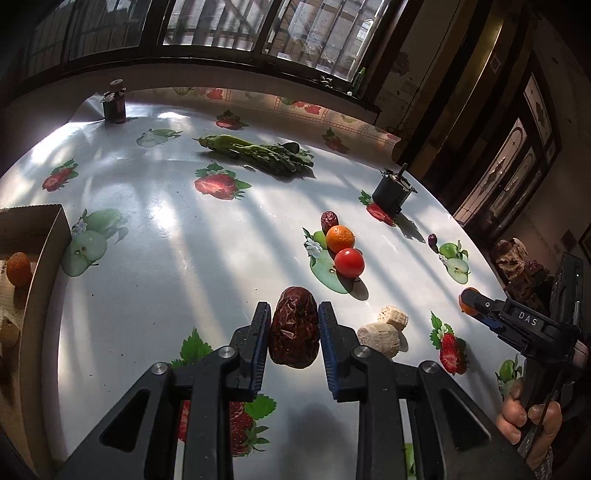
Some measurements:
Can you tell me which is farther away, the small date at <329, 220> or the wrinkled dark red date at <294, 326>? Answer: The more distant is the small date.
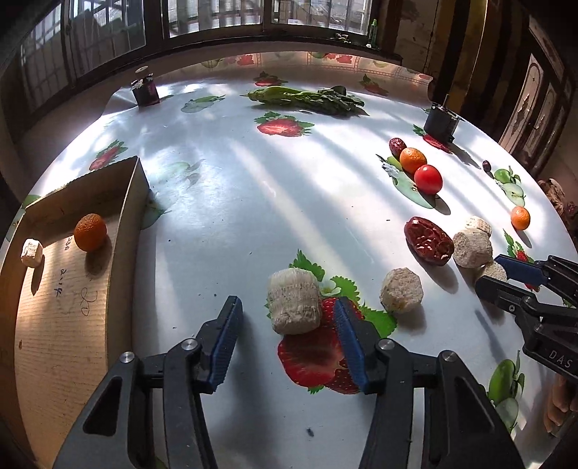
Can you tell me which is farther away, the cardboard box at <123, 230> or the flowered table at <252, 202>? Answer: The more distant is the flowered table.
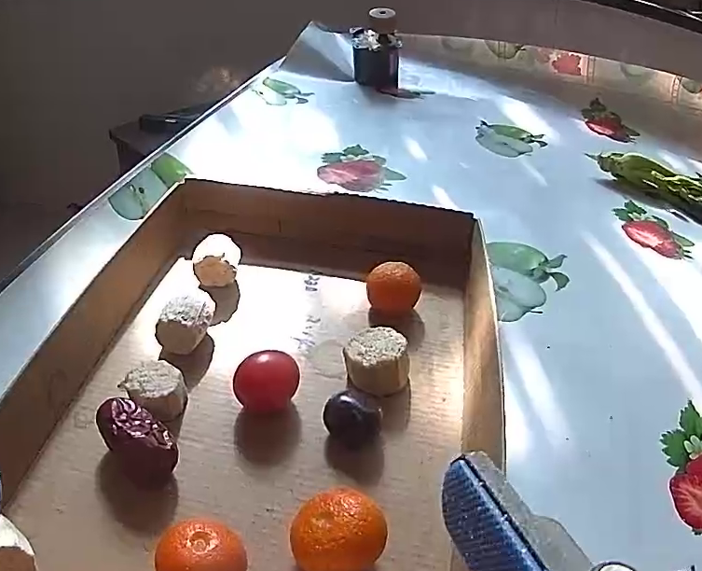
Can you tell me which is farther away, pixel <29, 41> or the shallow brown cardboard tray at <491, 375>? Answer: The more distant is pixel <29, 41>.
